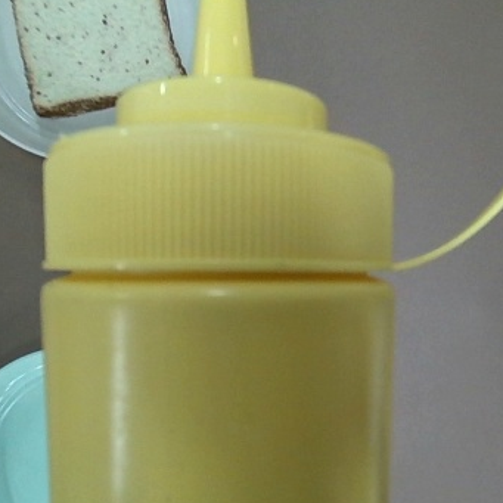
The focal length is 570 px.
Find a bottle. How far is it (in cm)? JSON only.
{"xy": [219, 317], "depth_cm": 7.3}
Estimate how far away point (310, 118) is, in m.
0.087
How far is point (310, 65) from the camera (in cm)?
40.3
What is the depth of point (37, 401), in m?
0.417
